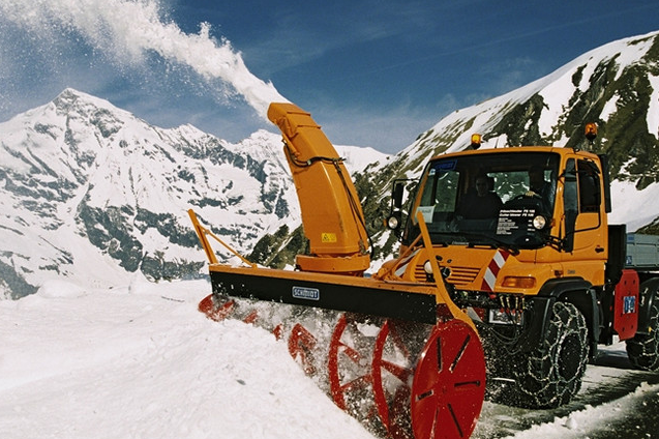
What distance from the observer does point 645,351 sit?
29.1 ft

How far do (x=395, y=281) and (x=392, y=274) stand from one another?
85cm

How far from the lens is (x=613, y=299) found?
792 cm

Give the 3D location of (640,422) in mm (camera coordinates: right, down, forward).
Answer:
(3330, 2174, 6424)

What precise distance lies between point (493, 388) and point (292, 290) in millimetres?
2727

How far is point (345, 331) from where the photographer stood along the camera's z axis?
20.0 feet

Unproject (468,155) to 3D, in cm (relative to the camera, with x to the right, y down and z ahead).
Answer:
(171, -78, 746)

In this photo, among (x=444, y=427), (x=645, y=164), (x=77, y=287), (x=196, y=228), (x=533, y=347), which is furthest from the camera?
(x=645, y=164)

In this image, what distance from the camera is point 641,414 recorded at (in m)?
6.73

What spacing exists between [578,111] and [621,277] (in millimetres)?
76067

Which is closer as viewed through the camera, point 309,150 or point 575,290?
point 575,290

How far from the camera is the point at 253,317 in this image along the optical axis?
7.00 metres

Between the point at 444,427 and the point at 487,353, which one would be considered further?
the point at 487,353

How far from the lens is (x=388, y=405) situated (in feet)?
18.2

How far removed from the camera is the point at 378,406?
537 centimetres

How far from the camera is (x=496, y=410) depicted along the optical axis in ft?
21.8

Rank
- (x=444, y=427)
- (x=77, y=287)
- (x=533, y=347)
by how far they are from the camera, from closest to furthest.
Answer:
(x=444, y=427) → (x=533, y=347) → (x=77, y=287)

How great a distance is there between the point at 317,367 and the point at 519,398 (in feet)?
7.53

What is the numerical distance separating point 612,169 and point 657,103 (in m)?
12.7

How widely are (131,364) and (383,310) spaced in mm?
2870

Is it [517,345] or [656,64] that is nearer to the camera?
[517,345]

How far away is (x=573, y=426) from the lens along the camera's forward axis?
6.14 metres

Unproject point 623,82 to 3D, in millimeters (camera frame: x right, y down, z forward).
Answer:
(36604, -17058, 75474)
